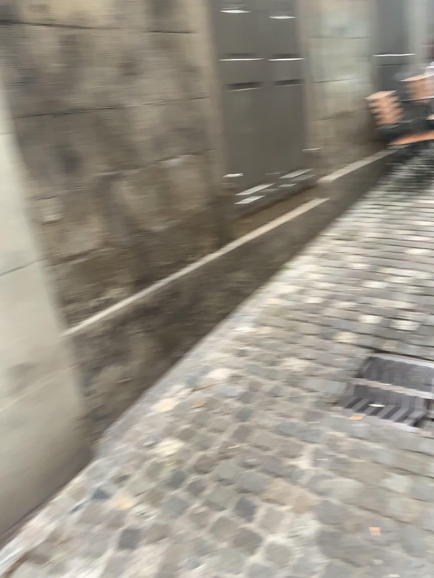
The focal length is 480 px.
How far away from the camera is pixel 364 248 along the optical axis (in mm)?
3627

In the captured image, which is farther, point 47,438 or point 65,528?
point 47,438

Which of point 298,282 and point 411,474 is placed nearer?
point 411,474

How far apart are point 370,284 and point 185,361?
1314mm

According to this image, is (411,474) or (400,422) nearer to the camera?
(411,474)

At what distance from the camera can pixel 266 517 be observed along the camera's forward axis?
66.5 inches

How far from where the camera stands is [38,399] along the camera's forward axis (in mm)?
1866

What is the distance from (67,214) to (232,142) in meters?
1.34

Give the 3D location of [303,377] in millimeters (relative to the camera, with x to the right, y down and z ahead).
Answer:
(431, 468, 2383)

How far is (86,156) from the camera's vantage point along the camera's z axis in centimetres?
209

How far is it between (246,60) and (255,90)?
194 millimetres

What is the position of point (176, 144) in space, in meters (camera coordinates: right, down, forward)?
(-0.21, -0.74, 2.56)

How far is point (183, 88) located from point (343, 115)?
2309 millimetres

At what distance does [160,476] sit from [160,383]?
24.7 inches

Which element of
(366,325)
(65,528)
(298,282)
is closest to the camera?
(65,528)

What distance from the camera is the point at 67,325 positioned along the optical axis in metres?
2.05

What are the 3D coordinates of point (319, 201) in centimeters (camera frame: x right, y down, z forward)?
(86, -69, 405)

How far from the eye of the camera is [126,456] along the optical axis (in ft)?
6.91

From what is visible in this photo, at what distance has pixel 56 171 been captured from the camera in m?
1.97

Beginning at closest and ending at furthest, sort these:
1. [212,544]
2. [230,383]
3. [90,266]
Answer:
[212,544]
[90,266]
[230,383]

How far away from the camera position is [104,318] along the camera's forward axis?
2.23 meters

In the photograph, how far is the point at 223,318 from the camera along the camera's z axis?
297 centimetres

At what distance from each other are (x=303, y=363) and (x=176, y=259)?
87 cm
